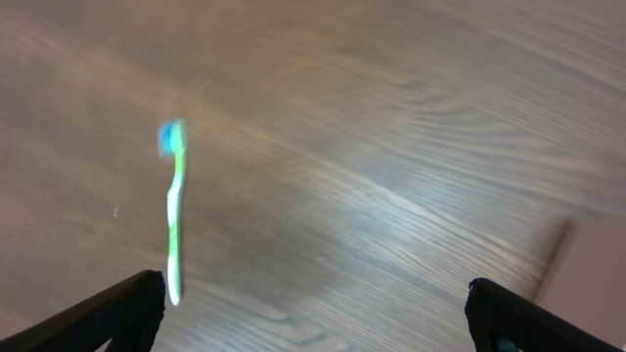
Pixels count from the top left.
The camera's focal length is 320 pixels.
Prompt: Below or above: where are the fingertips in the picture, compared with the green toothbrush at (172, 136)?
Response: The fingertips appear below the green toothbrush at (172, 136) in the picture.

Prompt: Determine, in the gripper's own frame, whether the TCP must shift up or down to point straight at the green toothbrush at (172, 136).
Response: Move down.

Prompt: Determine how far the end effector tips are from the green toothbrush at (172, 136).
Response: It measures 0.305 m.

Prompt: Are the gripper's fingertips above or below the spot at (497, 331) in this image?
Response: The gripper's fingertips appear above the spot at (497, 331) in the image.

